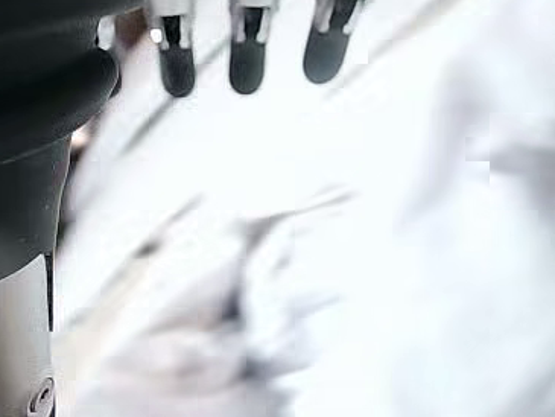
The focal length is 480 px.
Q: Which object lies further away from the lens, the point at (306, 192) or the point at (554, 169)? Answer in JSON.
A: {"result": "point at (306, 192)"}
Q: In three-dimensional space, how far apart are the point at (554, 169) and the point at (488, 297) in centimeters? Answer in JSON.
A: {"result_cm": 7.4}
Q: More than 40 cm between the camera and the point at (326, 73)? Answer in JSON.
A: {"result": false}
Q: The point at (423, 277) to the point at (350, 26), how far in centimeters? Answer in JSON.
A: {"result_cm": 15.6}
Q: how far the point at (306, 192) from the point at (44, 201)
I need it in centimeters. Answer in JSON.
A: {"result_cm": 29.6}
